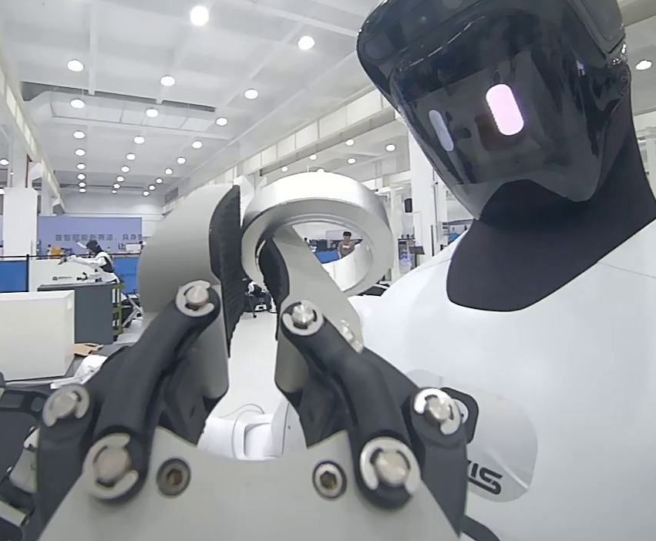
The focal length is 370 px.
How much distance separates the camera from the spot at pixel 563,314? Answer: Approximately 0.9 feet
quick check: the spot at pixel 300,67 or the spot at pixel 333,152 closer to cam? Answer: The spot at pixel 300,67
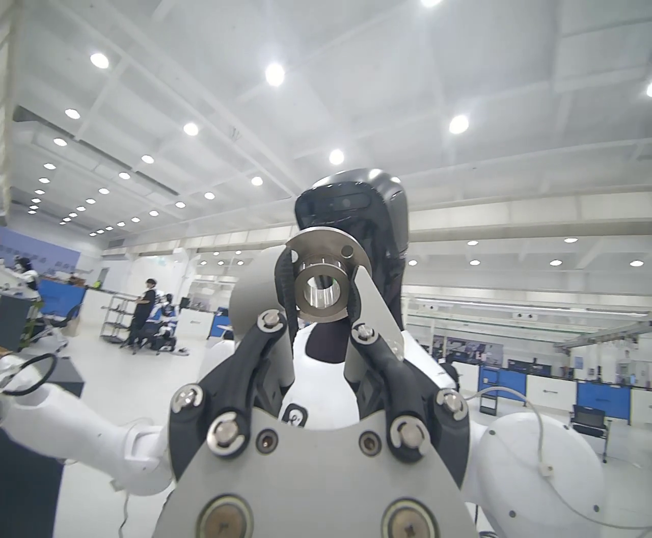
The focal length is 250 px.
How much distance separates the camera from the round metal flange near 321,292? Answer: Approximately 0.5 feet
quick check: the spot at pixel 523,308 or the spot at pixel 548,494 closer to cam? Answer: The spot at pixel 548,494
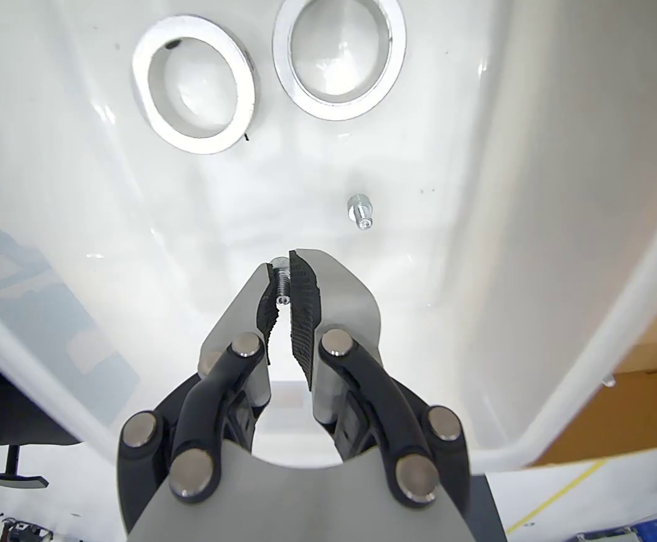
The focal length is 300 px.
How much distance separates the camera from the small silver bolt near 279,268? Answer: Approximately 0.4 feet
quick check: the spot at pixel 336,190 or the white tray near 547,203 closer to cam? Answer: The white tray near 547,203
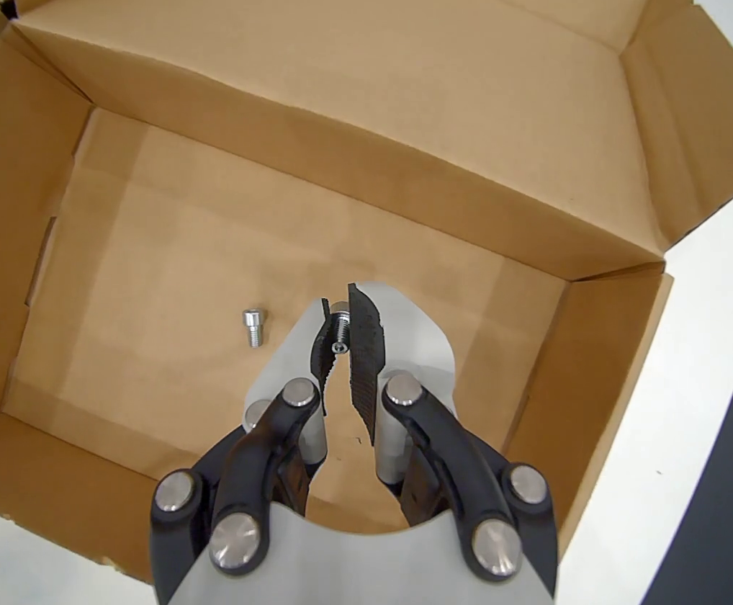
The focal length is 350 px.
How much distance separates the camera from the spot at pixel 533,538? Answer: Approximately 0.2 feet
quick check: the spot at pixel 649,217 or the spot at pixel 276,341 closer to cam? Answer: The spot at pixel 649,217
